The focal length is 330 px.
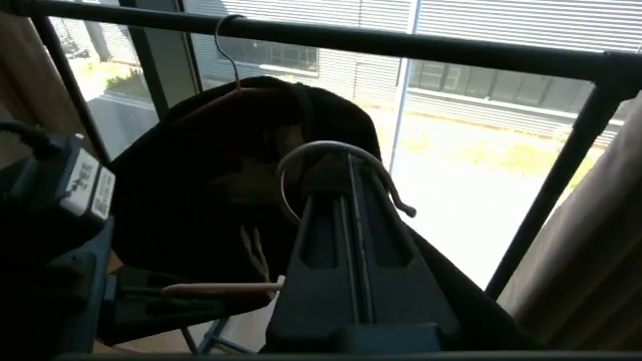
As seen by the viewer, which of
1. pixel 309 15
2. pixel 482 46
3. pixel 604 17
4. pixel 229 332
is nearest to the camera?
pixel 482 46

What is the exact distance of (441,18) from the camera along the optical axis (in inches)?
26.44

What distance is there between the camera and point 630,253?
0.699 m

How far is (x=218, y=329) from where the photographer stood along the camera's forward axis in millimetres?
1314

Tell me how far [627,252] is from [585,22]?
1.633ft

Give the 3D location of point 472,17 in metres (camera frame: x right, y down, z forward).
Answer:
(0.316, -0.334, 0.649)

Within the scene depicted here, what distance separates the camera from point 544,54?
37.0cm

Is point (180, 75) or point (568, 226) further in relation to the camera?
point (180, 75)

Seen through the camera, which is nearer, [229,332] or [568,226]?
[568,226]

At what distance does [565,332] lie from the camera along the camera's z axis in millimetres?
882

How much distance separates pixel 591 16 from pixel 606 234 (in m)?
0.456

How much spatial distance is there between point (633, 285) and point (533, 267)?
0.191 meters

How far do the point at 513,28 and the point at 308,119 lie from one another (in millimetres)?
453

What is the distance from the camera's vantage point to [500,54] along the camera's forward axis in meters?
0.386

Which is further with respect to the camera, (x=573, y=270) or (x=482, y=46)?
(x=573, y=270)

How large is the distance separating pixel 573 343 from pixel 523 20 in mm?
865

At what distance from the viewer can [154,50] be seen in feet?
3.136

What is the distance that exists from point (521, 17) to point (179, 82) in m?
0.969

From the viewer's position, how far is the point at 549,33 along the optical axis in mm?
615

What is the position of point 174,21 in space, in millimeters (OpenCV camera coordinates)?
(-250, -280, 558)

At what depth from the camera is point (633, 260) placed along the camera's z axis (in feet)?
2.313

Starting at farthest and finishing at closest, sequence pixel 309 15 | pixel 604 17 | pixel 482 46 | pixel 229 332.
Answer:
pixel 229 332 > pixel 309 15 > pixel 604 17 > pixel 482 46

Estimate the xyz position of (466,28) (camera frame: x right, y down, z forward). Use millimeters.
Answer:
(311, -320, 665)
